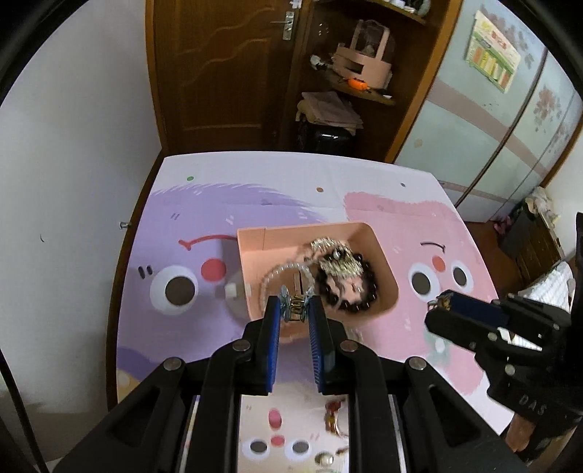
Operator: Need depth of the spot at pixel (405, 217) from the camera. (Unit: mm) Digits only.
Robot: 378
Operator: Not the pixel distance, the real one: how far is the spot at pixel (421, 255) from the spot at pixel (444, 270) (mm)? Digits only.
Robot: 57
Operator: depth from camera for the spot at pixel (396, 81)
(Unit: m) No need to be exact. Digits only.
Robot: 0.67
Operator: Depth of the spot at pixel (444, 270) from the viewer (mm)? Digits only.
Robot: 324
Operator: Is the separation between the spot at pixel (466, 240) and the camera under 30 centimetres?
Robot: No
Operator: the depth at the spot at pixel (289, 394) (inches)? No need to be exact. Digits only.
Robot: 8
